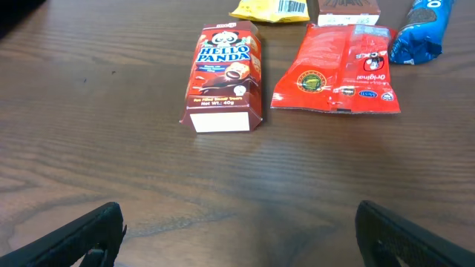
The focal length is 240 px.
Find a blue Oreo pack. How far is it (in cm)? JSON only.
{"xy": [418, 41], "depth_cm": 25.7}
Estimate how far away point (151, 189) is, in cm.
22.0
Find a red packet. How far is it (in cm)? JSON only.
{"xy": [335, 81], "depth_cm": 23.0}
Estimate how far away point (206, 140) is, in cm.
24.5
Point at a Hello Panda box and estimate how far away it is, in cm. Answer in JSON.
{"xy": [223, 110], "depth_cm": 21.3}
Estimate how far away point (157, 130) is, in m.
0.257
